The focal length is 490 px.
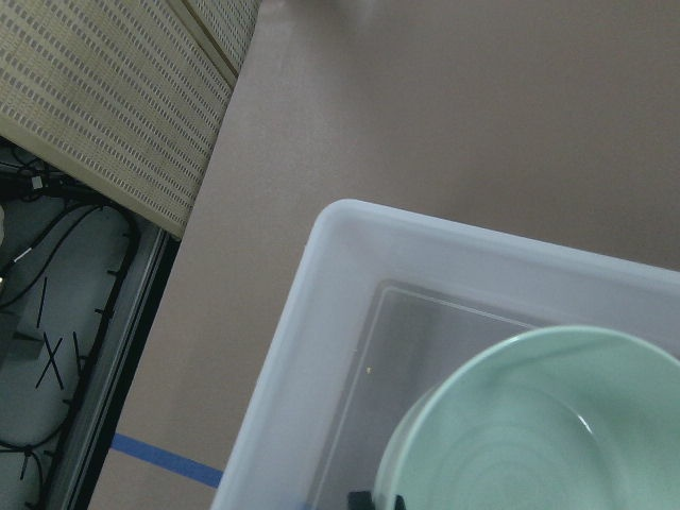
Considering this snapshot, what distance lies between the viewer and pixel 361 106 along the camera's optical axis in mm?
349

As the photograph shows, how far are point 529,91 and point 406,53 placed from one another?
3.56 inches

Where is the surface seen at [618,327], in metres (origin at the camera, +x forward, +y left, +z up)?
(0.255, -0.144, -0.036)

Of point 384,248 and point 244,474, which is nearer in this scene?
point 244,474

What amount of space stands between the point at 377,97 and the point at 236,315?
0.588 ft

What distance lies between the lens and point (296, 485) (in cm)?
27.1

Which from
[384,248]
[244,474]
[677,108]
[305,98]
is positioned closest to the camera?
[244,474]

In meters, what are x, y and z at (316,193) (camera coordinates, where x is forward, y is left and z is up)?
(0.337, 0.017, 0.044)

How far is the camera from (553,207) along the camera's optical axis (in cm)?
29.6

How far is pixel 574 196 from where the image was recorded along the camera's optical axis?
29.5 cm

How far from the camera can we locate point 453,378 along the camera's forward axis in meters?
0.19

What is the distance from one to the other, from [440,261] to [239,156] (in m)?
0.18

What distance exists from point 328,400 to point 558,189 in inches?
7.31

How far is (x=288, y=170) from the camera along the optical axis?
348 mm

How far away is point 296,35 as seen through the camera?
0.38 m

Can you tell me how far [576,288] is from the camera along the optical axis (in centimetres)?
21.9

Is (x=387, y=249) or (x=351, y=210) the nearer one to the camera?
(x=351, y=210)

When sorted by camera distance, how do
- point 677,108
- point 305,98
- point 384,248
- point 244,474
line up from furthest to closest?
point 305,98 → point 677,108 → point 384,248 → point 244,474

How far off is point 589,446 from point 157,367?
0.26m

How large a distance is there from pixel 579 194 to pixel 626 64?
0.09 meters

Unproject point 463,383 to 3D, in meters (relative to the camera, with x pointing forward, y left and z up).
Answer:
(0.208, -0.052, -0.053)

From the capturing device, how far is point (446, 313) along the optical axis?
29.2cm

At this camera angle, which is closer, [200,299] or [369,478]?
[369,478]
